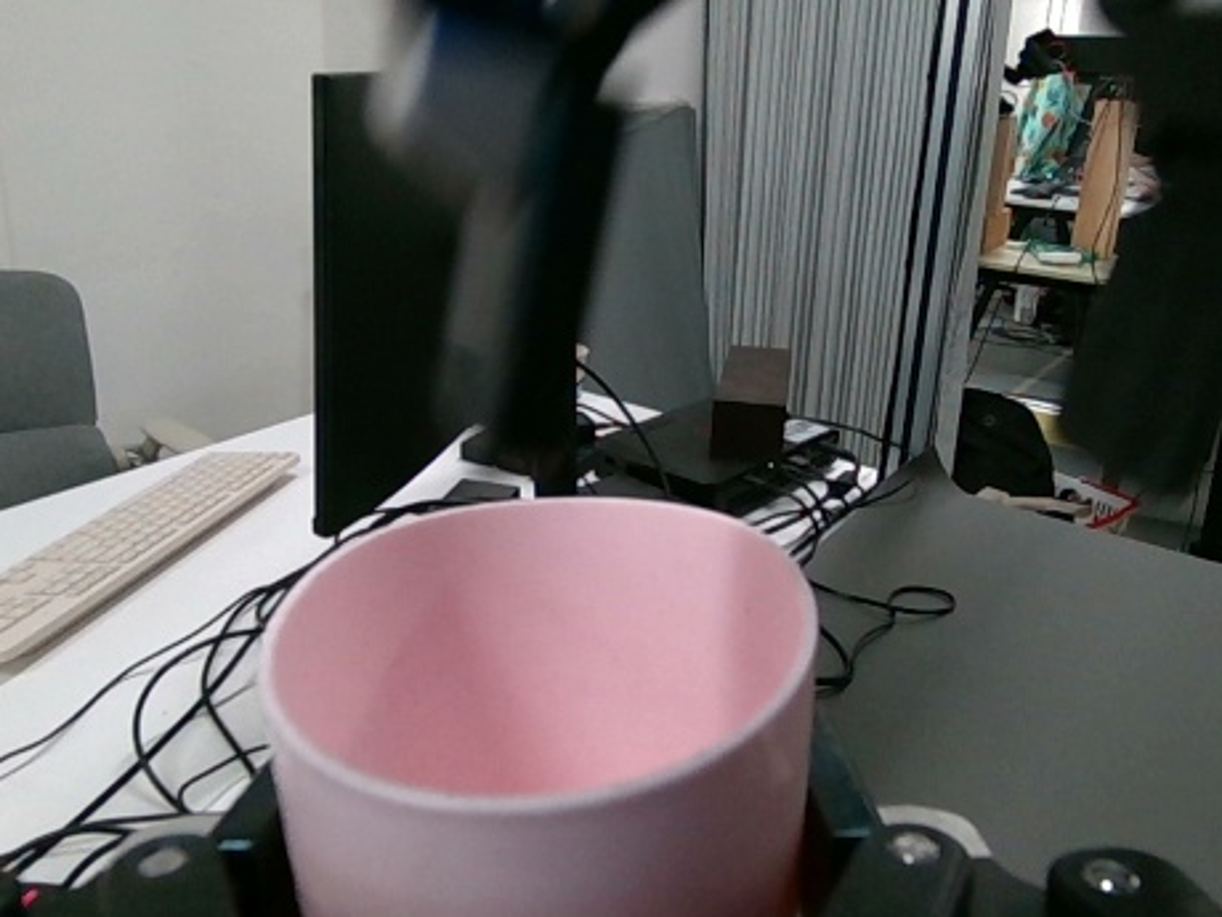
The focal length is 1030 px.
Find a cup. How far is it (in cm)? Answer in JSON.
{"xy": [535, 703], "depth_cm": 15.2}
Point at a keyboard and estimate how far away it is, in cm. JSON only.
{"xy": [27, 604], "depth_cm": 87.7}
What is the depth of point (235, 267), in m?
2.464
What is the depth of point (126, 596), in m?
0.928
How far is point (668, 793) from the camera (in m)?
0.094
